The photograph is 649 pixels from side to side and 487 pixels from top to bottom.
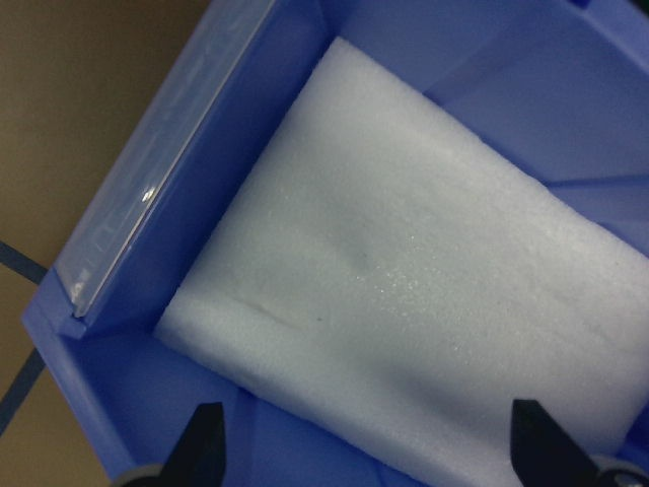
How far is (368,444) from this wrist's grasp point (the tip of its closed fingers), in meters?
0.10

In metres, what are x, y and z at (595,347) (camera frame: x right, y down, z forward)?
(0.146, 0.056, 0.256)

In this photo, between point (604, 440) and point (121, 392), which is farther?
point (604, 440)

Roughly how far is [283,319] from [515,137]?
0.463 feet

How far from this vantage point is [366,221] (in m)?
0.24

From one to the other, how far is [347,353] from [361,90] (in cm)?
13.2

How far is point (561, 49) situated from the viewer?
0.488 ft

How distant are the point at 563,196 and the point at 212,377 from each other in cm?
20.1

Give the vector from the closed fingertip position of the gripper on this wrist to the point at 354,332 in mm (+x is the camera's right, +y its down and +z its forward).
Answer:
(1, -13, 81)

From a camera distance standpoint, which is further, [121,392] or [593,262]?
[593,262]

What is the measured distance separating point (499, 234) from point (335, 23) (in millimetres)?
132

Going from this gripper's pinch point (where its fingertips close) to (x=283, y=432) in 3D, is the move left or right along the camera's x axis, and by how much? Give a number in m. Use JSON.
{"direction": "left", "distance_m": 0.034}

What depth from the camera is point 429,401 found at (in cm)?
24.8

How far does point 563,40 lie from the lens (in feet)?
0.47

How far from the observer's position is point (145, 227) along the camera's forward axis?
188 mm

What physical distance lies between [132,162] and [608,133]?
18.7cm

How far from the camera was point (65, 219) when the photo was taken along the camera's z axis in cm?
25.2

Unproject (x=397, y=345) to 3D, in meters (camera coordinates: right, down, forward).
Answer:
(0.036, 0.052, 0.243)

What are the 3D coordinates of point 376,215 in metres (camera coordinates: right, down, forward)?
(0.025, -0.015, 0.237)

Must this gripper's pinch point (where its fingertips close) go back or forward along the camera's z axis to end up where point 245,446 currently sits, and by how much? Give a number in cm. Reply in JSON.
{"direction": "forward", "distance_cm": 4.1}

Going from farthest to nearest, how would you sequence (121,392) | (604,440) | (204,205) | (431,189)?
(604,440), (431,189), (204,205), (121,392)

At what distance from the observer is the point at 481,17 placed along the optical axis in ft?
0.52

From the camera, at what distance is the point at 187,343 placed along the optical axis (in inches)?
9.32

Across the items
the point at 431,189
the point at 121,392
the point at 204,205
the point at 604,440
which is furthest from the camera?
the point at 604,440

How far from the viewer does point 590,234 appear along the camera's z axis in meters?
0.25

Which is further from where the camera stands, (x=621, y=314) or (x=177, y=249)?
(x=621, y=314)

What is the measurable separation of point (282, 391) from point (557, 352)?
0.488ft
